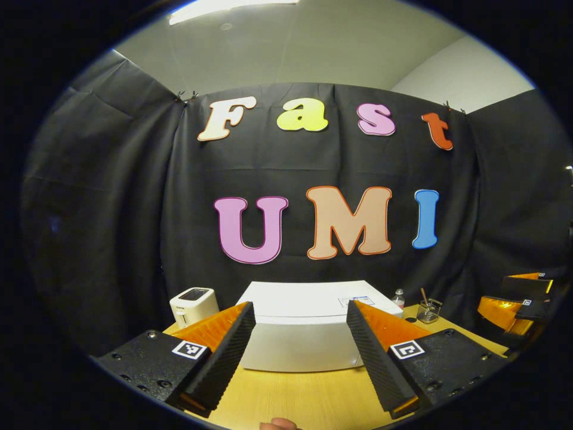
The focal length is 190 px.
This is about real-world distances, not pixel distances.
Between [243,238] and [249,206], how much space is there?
141mm

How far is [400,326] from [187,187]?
0.865m

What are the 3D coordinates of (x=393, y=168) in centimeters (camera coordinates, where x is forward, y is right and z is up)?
(68.9, 44.6, 22.5)

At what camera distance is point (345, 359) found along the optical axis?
0.298 metres

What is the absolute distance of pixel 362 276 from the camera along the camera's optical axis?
681 mm

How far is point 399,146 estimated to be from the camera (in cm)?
70.1

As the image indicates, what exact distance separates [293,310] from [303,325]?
0.197 feet

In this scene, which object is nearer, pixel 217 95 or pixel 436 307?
pixel 436 307

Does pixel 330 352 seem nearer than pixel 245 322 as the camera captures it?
No

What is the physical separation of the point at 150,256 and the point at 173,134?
680 millimetres

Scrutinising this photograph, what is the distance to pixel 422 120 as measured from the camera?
28.23 inches

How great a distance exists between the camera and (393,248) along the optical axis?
67.0 centimetres

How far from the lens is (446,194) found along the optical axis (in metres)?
0.657

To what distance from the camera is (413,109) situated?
73.3cm

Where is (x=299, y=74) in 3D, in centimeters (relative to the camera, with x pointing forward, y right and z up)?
(145.2, 10.0, 164.7)

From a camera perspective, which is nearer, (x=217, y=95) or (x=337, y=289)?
(x=337, y=289)

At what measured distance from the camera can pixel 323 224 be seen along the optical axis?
689mm

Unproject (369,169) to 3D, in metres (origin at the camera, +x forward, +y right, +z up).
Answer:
(0.697, 0.330, 0.211)

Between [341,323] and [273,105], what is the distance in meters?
0.997

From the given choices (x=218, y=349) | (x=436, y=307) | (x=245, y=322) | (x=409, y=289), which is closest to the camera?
(x=218, y=349)

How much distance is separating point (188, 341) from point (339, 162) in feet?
2.504

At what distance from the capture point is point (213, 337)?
0.077 meters

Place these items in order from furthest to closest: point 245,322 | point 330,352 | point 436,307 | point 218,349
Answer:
point 436,307, point 330,352, point 245,322, point 218,349
